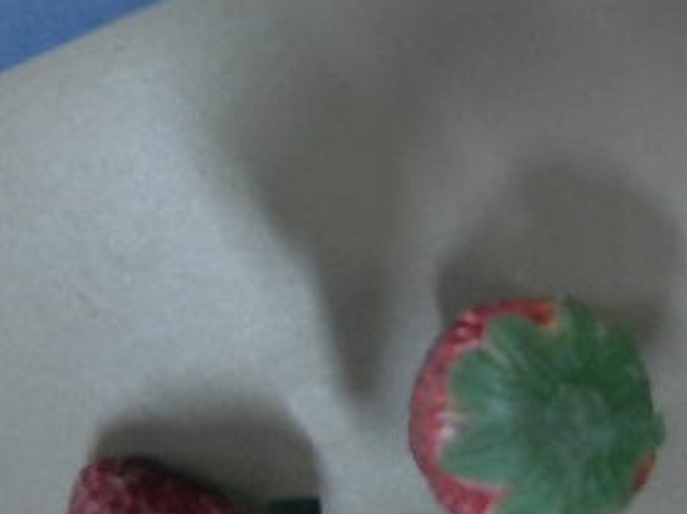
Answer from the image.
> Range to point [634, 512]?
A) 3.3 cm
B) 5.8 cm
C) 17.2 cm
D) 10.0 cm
C
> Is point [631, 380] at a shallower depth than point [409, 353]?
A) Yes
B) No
A
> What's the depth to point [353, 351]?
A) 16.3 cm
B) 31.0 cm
A
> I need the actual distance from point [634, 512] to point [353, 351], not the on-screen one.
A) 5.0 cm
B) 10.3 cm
A
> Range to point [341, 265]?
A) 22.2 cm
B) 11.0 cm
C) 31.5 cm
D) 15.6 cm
D
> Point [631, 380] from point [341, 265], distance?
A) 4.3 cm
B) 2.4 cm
A
